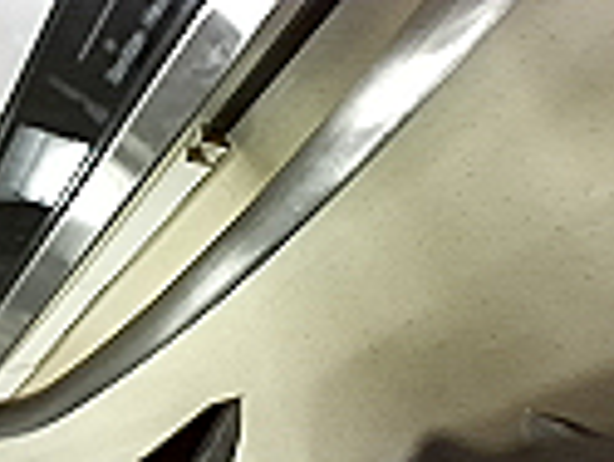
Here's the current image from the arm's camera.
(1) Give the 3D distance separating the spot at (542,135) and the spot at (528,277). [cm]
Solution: Somewhere around 20.7 cm.
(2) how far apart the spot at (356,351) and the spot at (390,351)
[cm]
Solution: They're about 6.5 cm apart.
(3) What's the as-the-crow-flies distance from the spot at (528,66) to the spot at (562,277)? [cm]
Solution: It comes to 30.8 cm.
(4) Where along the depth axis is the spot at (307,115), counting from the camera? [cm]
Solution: Around 81.9 cm.
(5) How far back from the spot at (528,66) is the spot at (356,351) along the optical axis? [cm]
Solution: 15.2 cm.
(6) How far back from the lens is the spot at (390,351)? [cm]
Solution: 75.6 cm from the camera.
